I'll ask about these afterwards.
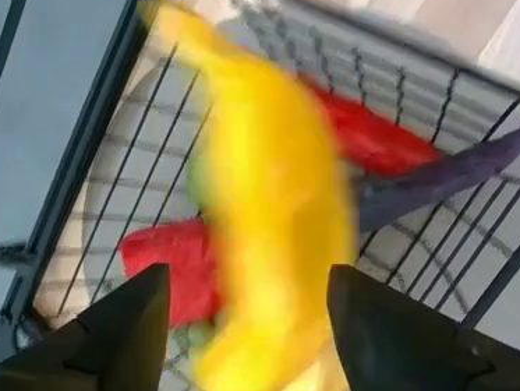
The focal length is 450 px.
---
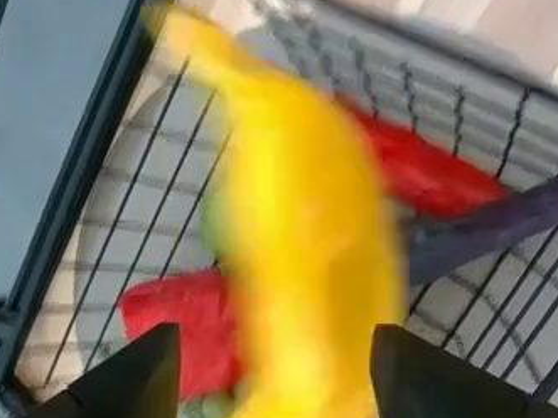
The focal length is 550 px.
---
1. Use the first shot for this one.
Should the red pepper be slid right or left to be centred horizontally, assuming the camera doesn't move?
right
